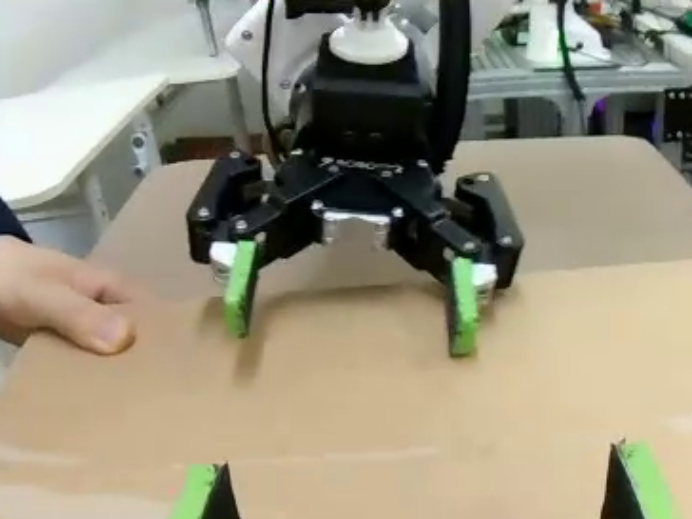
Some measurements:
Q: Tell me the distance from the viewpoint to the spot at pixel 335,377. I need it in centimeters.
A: 27.8
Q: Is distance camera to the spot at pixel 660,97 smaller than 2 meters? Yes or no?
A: yes
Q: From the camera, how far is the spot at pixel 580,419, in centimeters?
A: 23.8
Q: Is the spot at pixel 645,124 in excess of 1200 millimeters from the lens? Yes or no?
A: yes
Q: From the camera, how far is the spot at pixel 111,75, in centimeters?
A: 182.7
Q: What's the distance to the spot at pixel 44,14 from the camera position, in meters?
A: 2.056
